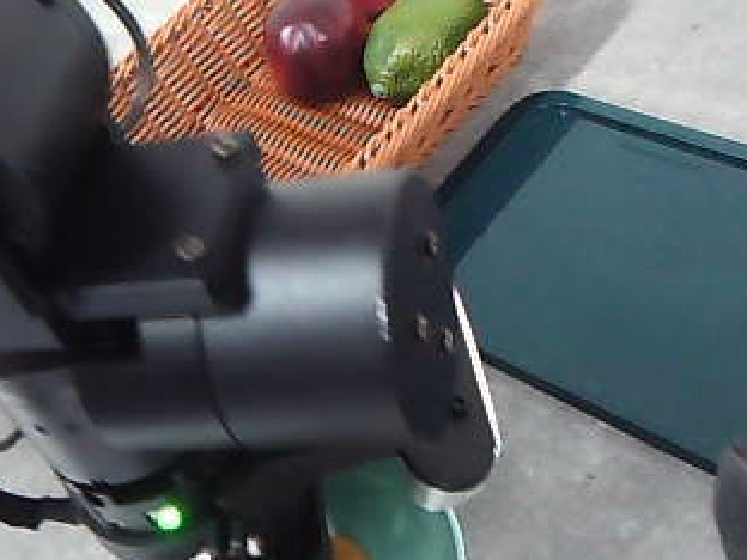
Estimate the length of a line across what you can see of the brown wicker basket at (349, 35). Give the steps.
Physical size: about 19.3 cm
Edges: (179, 8), (513, 62)
Size in the image = sqrt((513 - 179)^2 + (62 - 8)^2) = 338 px
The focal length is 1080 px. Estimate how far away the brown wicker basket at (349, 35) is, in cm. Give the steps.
Depth = focal length * physical size / size in the image = 1080 * 19.3 / 338 = 61.7 cm
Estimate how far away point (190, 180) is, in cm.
22.8
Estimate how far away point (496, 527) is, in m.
0.433
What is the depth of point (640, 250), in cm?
50.1
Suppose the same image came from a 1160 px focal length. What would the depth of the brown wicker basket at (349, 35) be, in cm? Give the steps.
Depth = focal length * physical size / size in the image = 1160 * 19.3 / 338 = 66.2 cm
